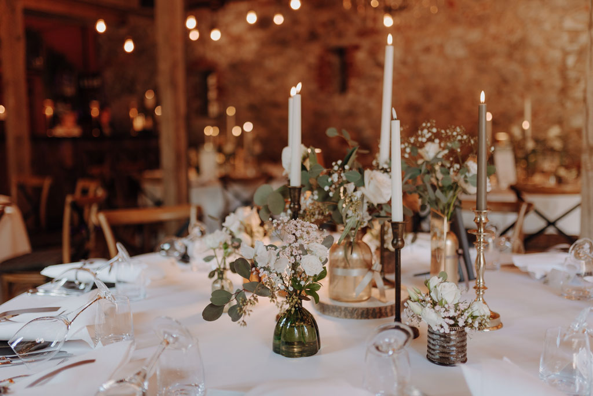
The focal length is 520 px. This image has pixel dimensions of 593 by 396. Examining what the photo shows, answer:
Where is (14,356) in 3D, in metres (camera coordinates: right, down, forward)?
(-0.56, 0.31, 1.02)

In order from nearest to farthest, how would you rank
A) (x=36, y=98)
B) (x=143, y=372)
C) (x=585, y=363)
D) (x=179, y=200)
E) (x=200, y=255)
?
1. (x=143, y=372)
2. (x=585, y=363)
3. (x=200, y=255)
4. (x=179, y=200)
5. (x=36, y=98)

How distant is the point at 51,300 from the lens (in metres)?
1.37

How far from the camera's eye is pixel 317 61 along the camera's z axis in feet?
22.0

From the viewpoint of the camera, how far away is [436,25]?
19.1ft

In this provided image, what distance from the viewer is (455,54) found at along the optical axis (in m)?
5.74

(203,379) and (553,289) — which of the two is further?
(553,289)

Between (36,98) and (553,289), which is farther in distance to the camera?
(36,98)

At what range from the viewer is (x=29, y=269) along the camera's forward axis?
9.21 ft

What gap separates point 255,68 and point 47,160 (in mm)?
2938

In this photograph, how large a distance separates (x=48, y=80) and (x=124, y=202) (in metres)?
4.40

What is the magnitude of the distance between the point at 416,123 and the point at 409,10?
1.28 m

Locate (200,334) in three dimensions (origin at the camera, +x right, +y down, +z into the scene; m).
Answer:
(-0.21, 0.30, 1.15)

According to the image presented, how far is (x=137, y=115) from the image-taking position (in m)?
8.14

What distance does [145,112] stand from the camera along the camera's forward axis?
8.08 m

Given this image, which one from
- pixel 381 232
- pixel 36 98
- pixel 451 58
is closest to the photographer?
pixel 381 232

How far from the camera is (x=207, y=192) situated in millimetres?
4801

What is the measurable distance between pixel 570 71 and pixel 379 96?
2.11 meters

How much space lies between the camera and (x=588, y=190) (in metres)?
2.08

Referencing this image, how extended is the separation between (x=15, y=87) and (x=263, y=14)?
10.6ft

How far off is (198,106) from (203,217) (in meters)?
2.96

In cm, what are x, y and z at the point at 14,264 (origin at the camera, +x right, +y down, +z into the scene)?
(-156, 37, 285)
